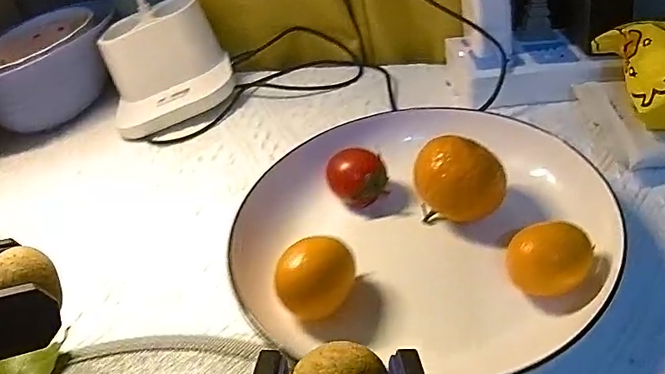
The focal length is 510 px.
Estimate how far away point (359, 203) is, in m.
0.261
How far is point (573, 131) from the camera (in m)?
0.297
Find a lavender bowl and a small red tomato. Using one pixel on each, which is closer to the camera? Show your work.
Lavender bowl: pixel (35, 92), depth ≈ 36.0 cm
Small red tomato: pixel (359, 176), depth ≈ 25.4 cm
Depths: 25.4 < 36.0
Answer: small red tomato
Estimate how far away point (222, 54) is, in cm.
40.8
